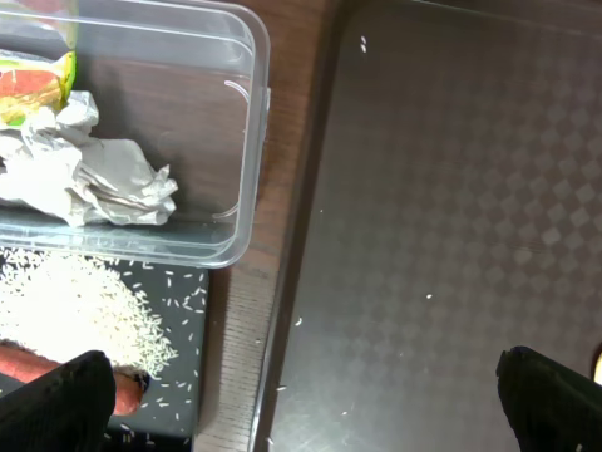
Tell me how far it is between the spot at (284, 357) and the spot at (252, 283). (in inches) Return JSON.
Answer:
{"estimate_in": 2.5}
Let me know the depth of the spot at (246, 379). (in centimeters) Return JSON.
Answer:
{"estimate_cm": 31.9}
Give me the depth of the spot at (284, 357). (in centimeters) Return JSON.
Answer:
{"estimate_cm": 31.6}
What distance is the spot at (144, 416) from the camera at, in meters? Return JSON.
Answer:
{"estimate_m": 0.318}
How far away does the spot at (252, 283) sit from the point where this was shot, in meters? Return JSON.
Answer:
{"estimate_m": 0.312}
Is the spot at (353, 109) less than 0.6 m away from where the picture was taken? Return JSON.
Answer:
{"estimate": true}
